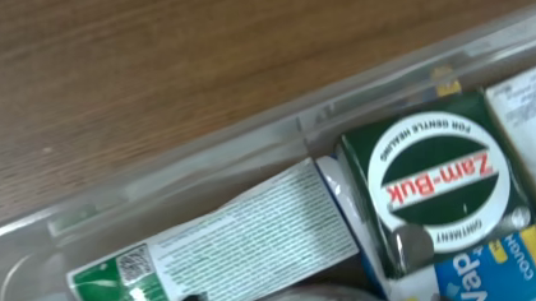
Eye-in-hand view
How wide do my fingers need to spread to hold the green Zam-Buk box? Maybe 0.063 m.
